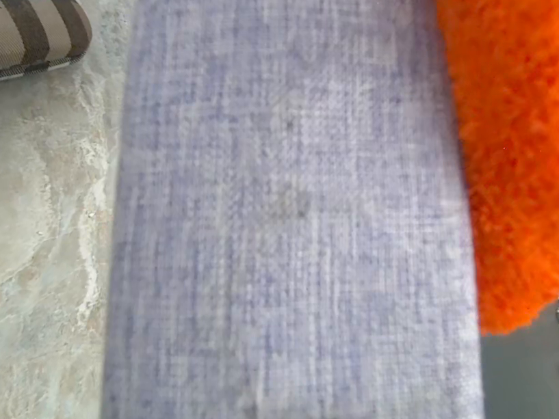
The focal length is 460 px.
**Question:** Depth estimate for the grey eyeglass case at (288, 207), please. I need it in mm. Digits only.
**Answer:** 70

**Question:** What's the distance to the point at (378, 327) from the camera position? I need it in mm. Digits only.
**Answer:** 70

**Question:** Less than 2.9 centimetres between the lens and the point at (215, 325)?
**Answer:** no

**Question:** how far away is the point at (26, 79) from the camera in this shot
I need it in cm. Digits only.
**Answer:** 31.5

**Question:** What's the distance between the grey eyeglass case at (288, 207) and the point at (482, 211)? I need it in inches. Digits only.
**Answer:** 1.2

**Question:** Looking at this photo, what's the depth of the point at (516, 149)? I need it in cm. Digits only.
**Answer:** 6.5

